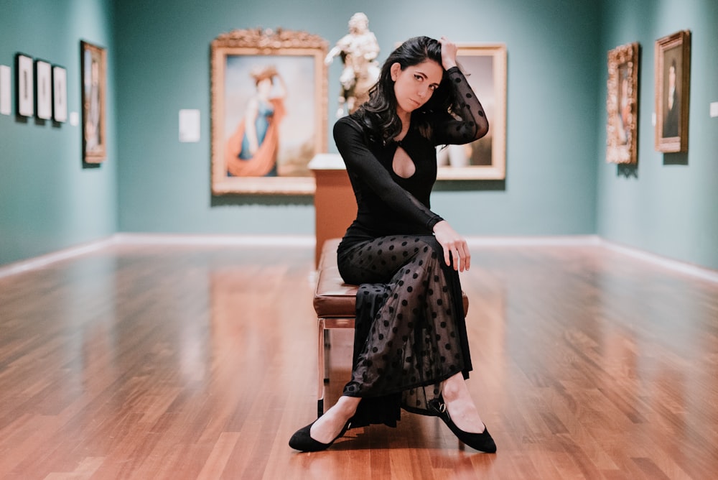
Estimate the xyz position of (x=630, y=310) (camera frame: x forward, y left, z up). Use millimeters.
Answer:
(7625, -2179, -561)

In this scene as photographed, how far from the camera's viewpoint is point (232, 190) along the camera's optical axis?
13.9m

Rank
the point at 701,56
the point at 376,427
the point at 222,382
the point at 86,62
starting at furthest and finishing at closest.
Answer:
the point at 86,62
the point at 701,56
the point at 222,382
the point at 376,427

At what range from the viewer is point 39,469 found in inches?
140

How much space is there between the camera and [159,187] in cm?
1403

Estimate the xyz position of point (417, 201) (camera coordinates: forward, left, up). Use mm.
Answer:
(4012, -247, 162)

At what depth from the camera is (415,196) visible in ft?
14.0

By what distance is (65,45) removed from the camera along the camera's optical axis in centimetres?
1180

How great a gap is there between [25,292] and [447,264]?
583cm

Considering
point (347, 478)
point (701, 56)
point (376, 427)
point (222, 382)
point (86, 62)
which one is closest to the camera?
point (347, 478)

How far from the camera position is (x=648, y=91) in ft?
38.7

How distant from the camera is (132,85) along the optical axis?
13914mm

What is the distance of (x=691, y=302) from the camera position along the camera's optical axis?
8039 mm

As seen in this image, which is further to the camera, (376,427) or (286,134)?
(286,134)

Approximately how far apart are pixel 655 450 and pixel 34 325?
181 inches

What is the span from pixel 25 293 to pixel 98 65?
5430mm

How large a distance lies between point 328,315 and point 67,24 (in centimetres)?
893

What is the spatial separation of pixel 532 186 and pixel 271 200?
3847 mm

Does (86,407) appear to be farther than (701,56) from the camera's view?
No

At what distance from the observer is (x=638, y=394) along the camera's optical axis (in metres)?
4.77

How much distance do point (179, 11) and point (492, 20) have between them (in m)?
4.54

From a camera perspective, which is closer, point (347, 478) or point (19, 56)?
point (347, 478)

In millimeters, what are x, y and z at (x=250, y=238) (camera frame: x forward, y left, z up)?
(13984, 1589, 16)
